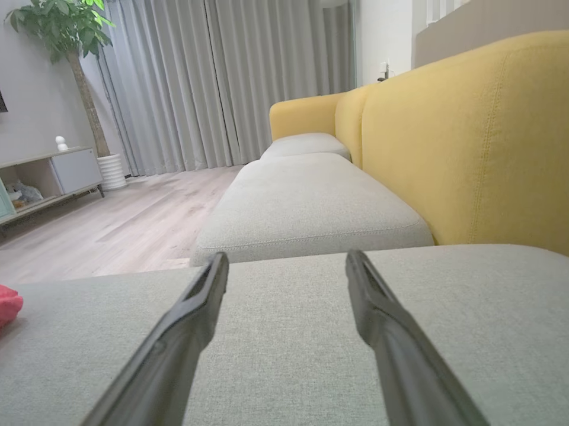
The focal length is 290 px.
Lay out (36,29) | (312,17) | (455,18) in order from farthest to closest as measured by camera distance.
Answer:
(312,17) > (36,29) > (455,18)

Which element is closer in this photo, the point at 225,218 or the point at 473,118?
the point at 473,118

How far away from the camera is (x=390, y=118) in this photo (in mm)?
1026

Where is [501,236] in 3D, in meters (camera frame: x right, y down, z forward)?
(0.411, 0.045, 0.545)

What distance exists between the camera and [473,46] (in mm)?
1054

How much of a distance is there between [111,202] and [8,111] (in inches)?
40.55

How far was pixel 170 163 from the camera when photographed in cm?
383.3

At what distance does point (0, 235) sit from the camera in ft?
6.862

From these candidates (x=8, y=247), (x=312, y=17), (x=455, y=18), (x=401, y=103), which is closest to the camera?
(x=401, y=103)

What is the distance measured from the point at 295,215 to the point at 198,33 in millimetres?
3479

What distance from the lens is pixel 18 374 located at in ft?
0.880

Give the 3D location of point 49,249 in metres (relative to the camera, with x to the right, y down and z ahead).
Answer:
(-1.396, 0.219, 1.687)

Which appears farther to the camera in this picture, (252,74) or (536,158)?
(252,74)

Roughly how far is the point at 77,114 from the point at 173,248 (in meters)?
2.539

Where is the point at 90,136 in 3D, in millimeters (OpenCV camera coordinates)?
(-2110, -829, 3214)

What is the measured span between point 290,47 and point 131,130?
216.2cm

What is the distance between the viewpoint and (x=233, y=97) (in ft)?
11.691

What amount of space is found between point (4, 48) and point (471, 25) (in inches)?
128.14

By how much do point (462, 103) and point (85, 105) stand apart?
3546 millimetres

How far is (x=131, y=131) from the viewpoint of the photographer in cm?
371.2

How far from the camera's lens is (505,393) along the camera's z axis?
0.204 m

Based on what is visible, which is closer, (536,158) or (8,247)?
(536,158)

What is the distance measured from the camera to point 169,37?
3383 mm
